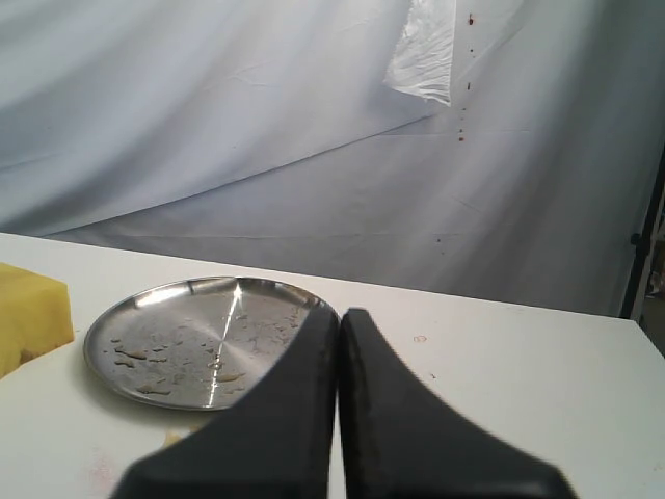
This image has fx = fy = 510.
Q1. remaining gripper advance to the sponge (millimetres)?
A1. 297 mm

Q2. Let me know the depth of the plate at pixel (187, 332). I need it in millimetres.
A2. 513 mm

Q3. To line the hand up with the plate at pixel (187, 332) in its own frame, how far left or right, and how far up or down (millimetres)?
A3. left 141 mm, then down 202 mm

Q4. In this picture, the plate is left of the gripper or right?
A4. left

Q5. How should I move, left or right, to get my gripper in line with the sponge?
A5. left

